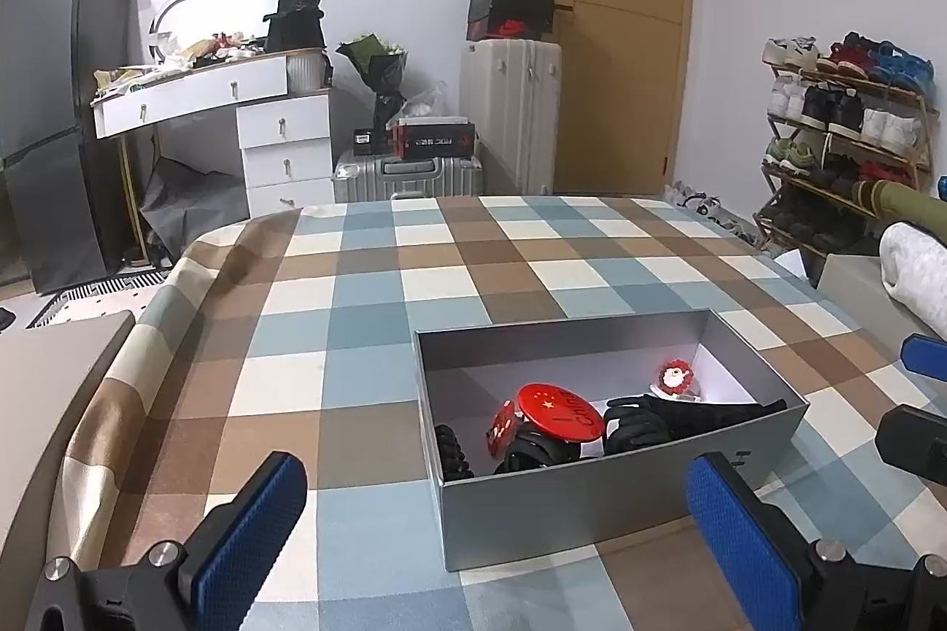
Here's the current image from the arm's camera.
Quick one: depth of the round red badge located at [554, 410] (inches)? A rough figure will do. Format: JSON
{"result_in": 8}
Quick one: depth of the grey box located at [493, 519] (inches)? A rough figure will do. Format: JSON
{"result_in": 6}
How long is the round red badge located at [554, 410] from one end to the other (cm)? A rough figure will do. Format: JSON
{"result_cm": 4}
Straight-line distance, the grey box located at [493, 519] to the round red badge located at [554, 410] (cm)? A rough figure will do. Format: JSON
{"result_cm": 6}
